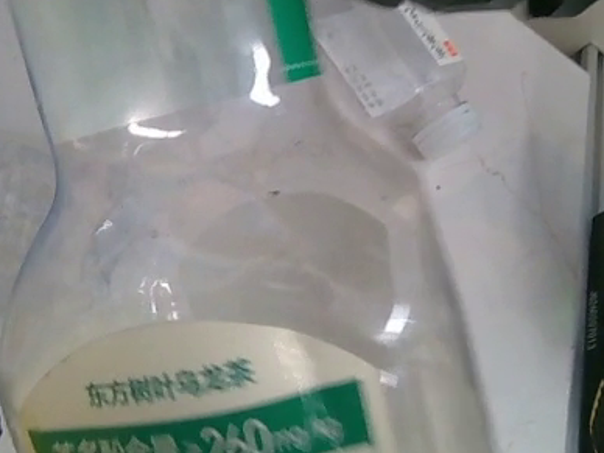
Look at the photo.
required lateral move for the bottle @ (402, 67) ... right
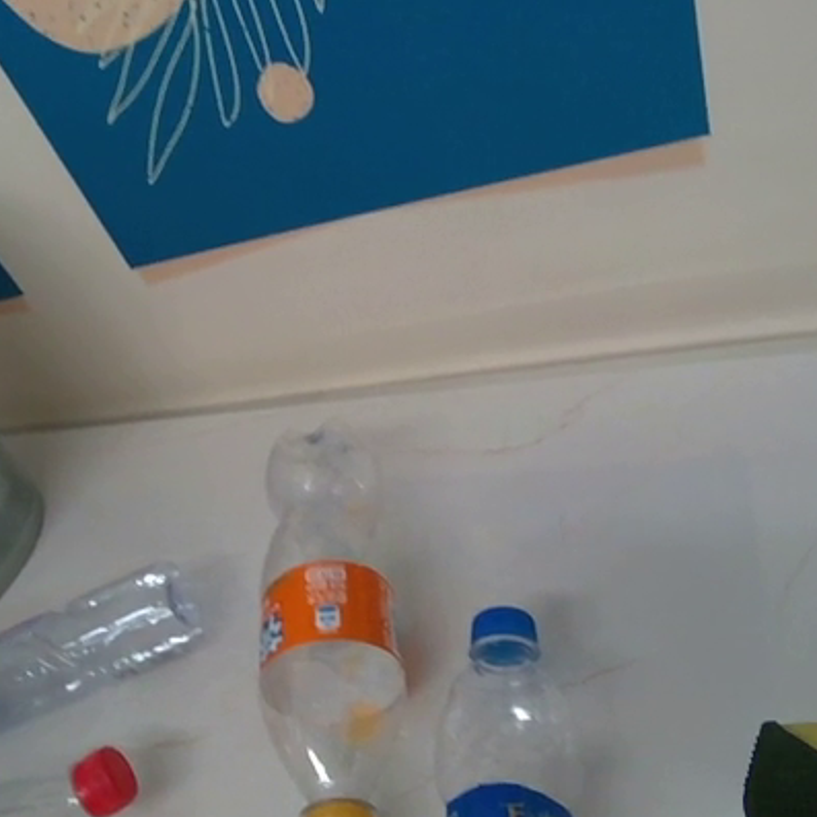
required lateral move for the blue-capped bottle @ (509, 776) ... right
